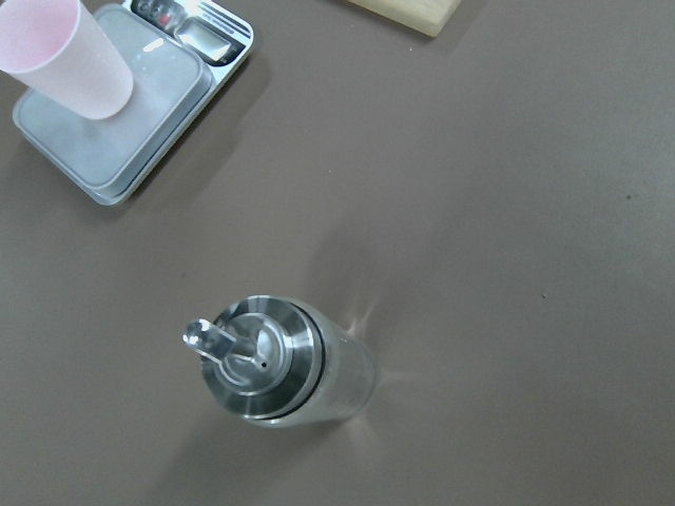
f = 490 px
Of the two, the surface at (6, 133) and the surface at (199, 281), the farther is the surface at (6, 133).
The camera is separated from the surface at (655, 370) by 32 cm.
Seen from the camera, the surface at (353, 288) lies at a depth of 37 cm.
